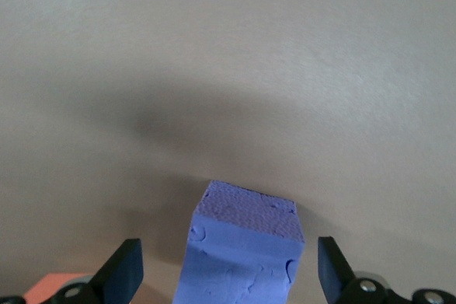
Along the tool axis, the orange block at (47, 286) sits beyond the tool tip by 3.8 centimeters.
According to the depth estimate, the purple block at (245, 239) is 15.0 centimeters from the camera.
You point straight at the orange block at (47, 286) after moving 13.0 centimeters left and 5.2 centimeters down.
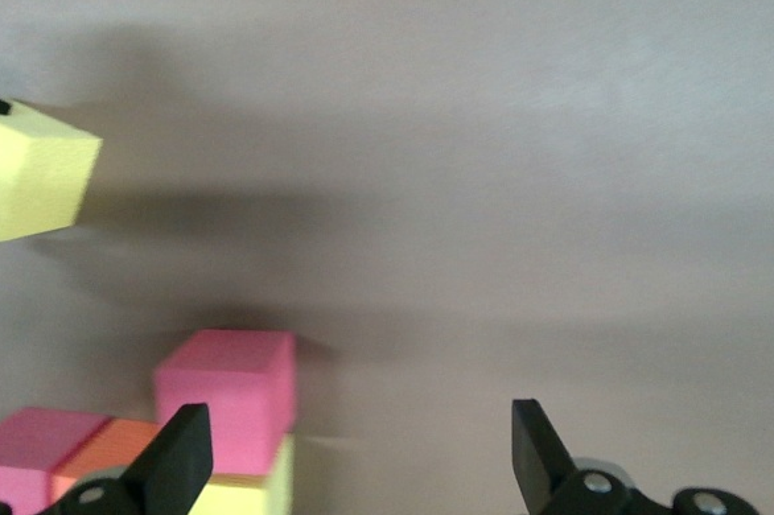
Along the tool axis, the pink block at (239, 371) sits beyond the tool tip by 10.2 centimeters.
